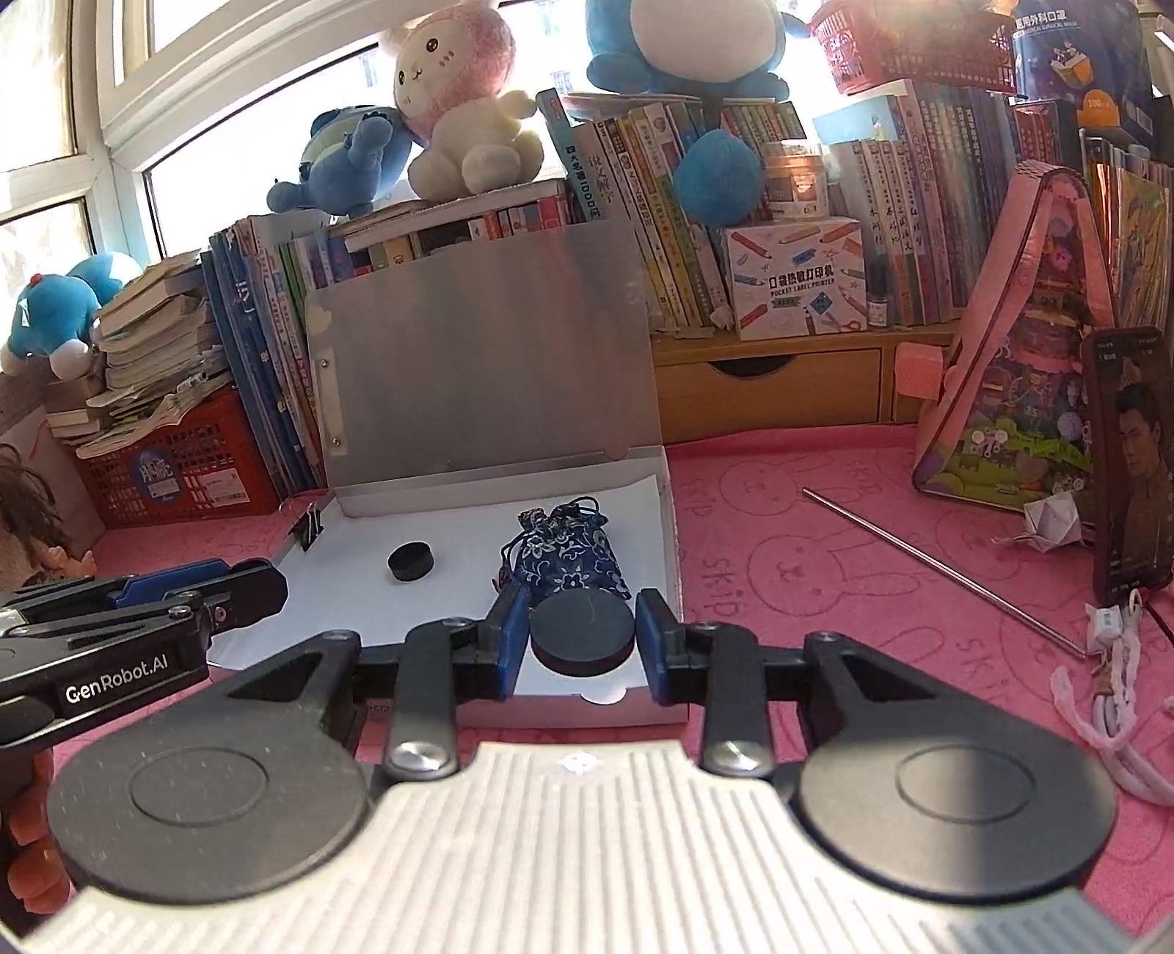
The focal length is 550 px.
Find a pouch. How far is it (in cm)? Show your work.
Pixel: (569, 553)
Edge pixels: (501, 556), (612, 548)
Apparent size = √((612 − 501)² + (556 − 548)²) = 111 px
Real size ≈ 7.1 cm
Depth = focal length × real size / apparent size = 550 × 7.1 / 111 = 35.2 cm
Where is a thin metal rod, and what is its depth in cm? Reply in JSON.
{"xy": [939, 566], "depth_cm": 28.2}
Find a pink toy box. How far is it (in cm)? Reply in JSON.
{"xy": [1027, 352], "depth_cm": 26.6}
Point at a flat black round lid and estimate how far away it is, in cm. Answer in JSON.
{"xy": [581, 624], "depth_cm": 14.0}
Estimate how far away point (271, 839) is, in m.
0.037
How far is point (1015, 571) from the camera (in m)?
0.260
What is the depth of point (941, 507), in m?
0.332
